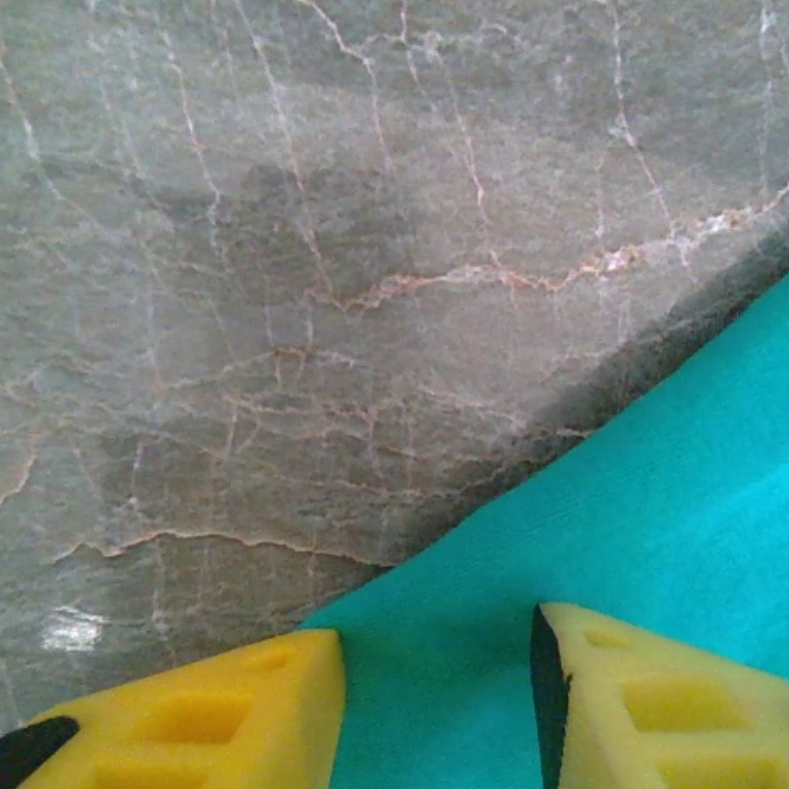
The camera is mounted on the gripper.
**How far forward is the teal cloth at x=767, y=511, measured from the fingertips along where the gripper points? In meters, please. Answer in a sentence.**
To be level with the teal cloth at x=767, y=511, the gripper must still advance 0.014m.

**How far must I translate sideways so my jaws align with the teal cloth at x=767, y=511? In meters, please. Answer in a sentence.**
With respect to the gripper tips, the lateral displacement of the teal cloth at x=767, y=511 is 0.051m to the right.

